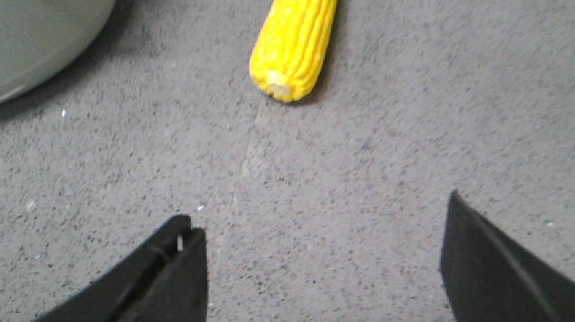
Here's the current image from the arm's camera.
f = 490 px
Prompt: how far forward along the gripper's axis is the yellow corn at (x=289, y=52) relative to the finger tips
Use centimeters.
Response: 23.6 cm forward.

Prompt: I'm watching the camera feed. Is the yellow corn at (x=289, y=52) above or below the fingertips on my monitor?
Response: The yellow corn at (x=289, y=52) appears above the fingertips in the picture.

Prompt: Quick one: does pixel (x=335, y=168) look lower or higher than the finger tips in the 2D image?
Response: In the 2D image, pixel (x=335, y=168) appears higher than the finger tips.

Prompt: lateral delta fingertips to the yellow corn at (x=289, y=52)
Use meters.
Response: For the yellow corn at (x=289, y=52): 0.020 m left.

